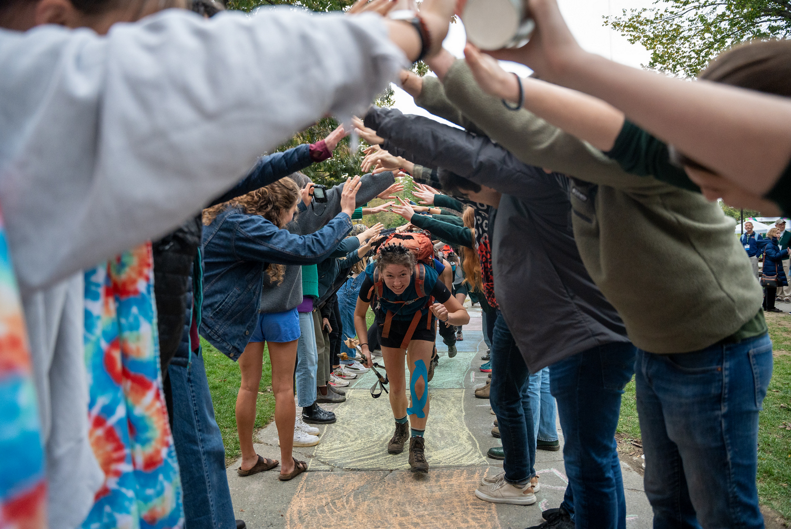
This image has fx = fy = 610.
the person bending forward at (405, 337) to the hiking shoe at (506, 492) straight line: 1.08 meters
camera distance difference the blue kinesiology tape on leg at (425, 398) vs the blue jeans at (513, 406): 0.67 meters
far object the surface at (439, 17) vs the person bending forward: The person bending forward
depth difference (the surface at (420, 266) farther than the hiking shoe at (506, 492)): 0.77 meters
the surface at (641, 292) camera depth: 1.68 meters
real distance the blue kinesiology tape on leg at (425, 398) to the blue jeans at (513, 406): 0.77 meters
spatial distance the surface at (641, 292) to the surface at (439, 17): 0.91 meters
range to the surface at (29, 427): 0.98 meters
